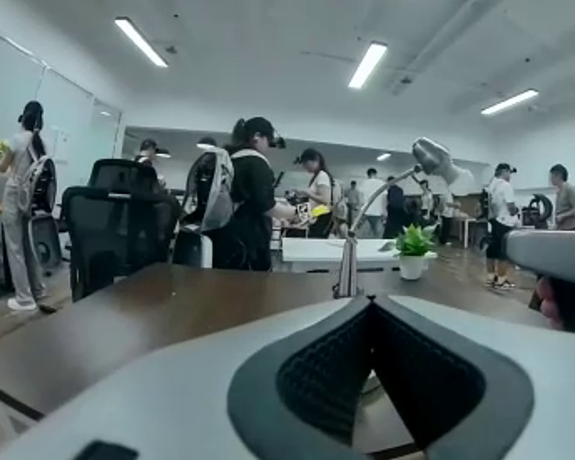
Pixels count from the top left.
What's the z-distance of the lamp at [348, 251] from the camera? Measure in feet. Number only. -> 1.3
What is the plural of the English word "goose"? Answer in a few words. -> The plural is "geese".
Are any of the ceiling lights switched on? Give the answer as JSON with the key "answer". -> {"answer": "yes"}
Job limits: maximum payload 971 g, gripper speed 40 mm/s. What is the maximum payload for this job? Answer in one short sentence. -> The maximum payload is 971 g.
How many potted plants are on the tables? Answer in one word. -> One
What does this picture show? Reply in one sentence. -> It shows a large indoor room seen over a dark wooden table, with several people standing about, some of them wearing caps and backpacks.
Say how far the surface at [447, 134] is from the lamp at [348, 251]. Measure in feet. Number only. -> 18.1
